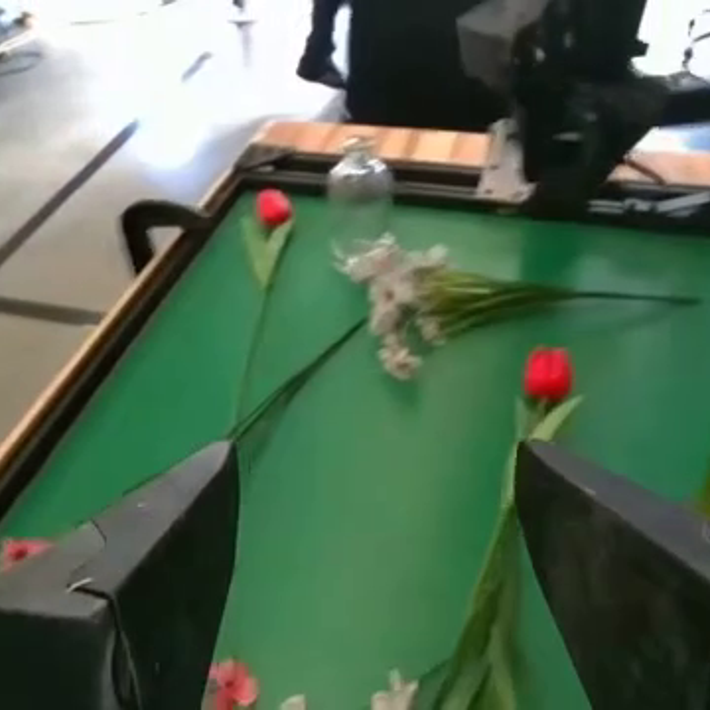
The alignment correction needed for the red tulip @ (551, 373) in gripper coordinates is 0.17 meters right and 0.12 meters down.
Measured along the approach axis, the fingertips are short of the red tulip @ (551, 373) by 0.36 meters.
